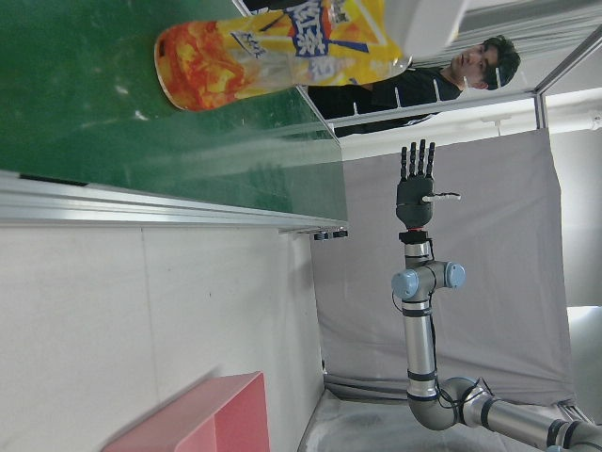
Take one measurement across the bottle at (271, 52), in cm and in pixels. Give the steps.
Real span ≈ 16.8 cm
Edge pixels: (156, 72), (387, 34)
Span in the image = √((387 - 156)² + (72 - 34)²) = 234 px
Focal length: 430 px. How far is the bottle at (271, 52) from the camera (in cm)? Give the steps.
Depth = focal length × real span / span in the image = 430 × 16.8 / 234 = 30.9 cm
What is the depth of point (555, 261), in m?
1.58
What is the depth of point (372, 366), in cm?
175.8
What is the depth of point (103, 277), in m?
0.55
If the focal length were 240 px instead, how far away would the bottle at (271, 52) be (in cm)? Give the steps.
Depth = focal length × real span / span in the image = 240 × 16.8 / 234 = 17.2 cm
